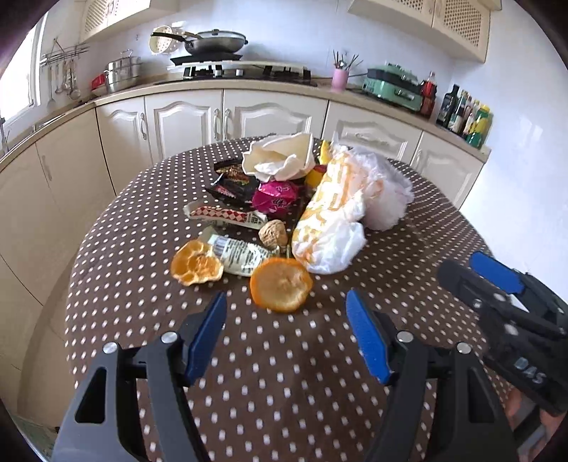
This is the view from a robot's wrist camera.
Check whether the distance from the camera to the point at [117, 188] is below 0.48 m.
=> No
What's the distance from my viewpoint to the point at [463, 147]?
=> 0.679 m
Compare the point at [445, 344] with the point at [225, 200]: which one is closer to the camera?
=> The point at [445, 344]
